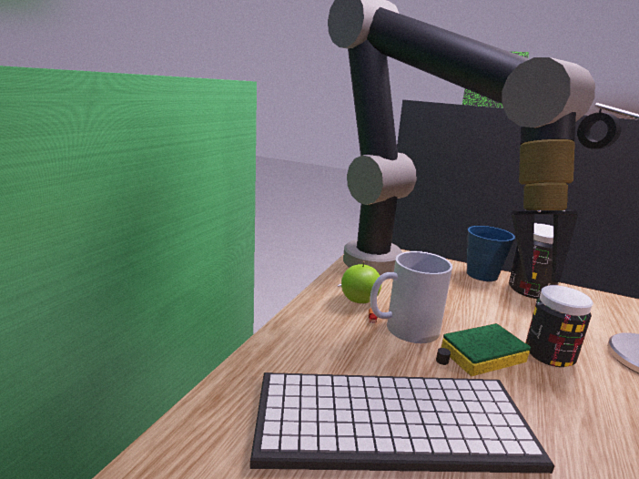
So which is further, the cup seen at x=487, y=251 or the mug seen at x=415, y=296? cup
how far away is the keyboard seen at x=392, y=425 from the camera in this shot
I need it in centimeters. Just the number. 45.1
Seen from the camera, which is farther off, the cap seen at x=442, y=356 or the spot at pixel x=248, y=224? spot at pixel x=248, y=224
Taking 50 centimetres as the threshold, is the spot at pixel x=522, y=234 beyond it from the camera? Yep
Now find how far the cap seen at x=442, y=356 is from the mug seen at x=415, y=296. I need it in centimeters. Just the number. 8.9
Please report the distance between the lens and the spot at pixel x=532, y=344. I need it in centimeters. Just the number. 60.5
